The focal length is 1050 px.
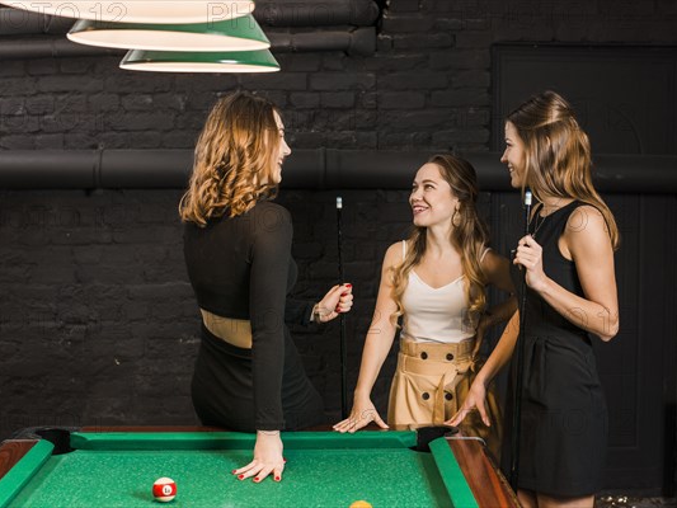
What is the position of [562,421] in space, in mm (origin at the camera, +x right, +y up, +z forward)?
(702, -525, 3302)

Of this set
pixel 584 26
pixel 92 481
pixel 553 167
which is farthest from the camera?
pixel 584 26

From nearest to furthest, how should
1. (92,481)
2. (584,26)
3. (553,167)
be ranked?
(92,481) → (553,167) → (584,26)

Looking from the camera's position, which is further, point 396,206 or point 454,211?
point 396,206

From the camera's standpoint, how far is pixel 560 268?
11.0 feet

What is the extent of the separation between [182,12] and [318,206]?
267 centimetres

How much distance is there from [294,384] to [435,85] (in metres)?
2.11

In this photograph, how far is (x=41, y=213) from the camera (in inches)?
196

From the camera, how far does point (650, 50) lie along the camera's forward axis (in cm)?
503

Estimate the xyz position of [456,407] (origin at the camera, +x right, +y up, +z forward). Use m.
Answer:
(0.42, -0.55, 3.74)

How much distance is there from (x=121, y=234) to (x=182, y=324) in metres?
0.52

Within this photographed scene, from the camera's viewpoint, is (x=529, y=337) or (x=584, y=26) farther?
(x=584, y=26)

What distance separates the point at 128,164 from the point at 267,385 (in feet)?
7.55

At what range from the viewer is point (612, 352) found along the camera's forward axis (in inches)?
203

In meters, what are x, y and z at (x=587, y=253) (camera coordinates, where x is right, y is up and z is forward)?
(0.77, 0.00, 3.27)

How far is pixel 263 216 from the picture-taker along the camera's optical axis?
9.75 ft

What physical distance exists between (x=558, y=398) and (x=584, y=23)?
2.29 metres

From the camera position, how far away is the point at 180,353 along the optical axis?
503 centimetres

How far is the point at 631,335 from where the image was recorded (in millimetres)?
5154

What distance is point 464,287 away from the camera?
375 centimetres

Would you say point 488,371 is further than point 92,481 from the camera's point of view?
Yes

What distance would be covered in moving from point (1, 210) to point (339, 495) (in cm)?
302

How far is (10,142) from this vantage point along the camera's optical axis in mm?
4966
